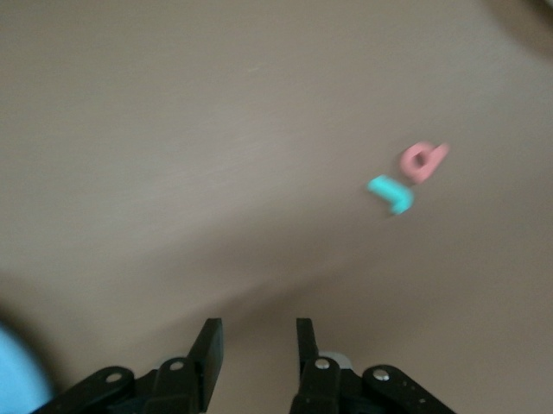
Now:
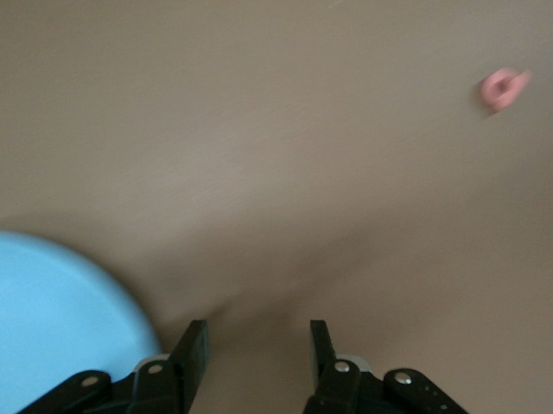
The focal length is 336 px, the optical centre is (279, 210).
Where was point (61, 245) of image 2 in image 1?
out of view
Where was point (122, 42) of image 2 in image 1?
[38, 111]
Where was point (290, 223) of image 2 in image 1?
[192, 284]
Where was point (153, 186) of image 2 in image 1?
[63, 247]
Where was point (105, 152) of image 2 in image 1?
[20, 214]
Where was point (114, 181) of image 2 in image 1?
[27, 241]
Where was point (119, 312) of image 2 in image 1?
[17, 367]
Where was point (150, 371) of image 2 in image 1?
on the gripper
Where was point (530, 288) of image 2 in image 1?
[434, 354]
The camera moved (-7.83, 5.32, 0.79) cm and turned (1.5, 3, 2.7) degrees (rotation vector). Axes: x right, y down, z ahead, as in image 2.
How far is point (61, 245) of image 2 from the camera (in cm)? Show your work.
In image 1: out of view, so can't triangulate
Depth by eye ≈ 20.0 cm
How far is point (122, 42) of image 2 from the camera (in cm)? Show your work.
In image 1: (38, 111)
Lens distortion: small
Corrected for the turn = (38, 111) rotated by (-1.5, -3, -2.7) degrees = (8, 129)
Parallax in x = 8 - 122 = -114 px
Pixels from centre = 8 - 279 = -271 px
Depth = (focal length × move right - pixels from centre × move ahead) / parallax = (336 × (-7.83) - (-271) × 0.79) / (-114) = (-2630.88 - (-214.09)) / (-114) = -2416.79 / (-114) = 21.2 cm
